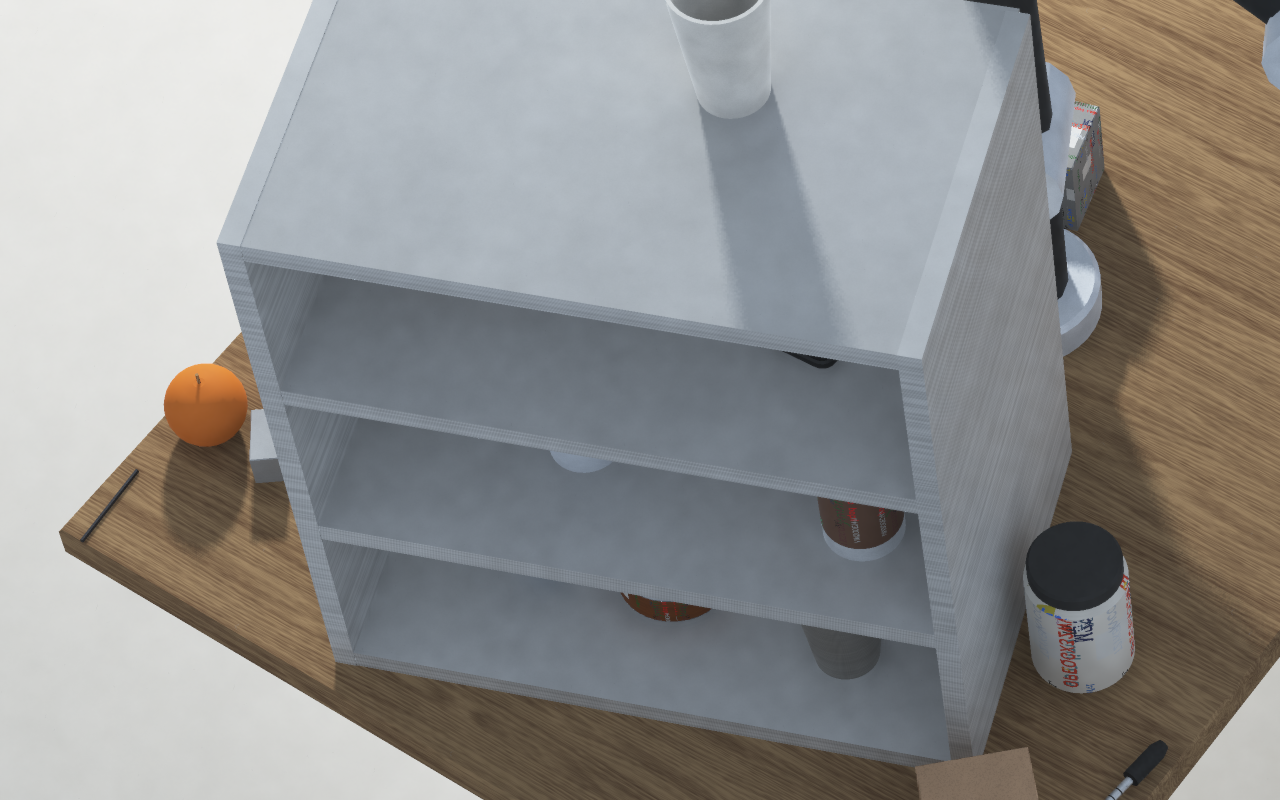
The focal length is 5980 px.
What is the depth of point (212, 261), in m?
5.47
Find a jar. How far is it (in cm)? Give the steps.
Location: (1078, 607)
Opposite edges: (1027, 611), (1130, 602)
Span in pixels = √((1130 - 1027)² + (611 - 602)²) = 103 px
True span ≈ 7.1 cm
Depth = focal length × true span / span in pixels = 5980 × 7.1 / 103 = 412.2 cm
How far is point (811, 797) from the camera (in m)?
4.17
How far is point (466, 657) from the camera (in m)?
4.25
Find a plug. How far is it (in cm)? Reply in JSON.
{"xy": [1140, 768], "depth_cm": 413.6}
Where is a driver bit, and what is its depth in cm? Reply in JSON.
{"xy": [109, 505], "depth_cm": 437.8}
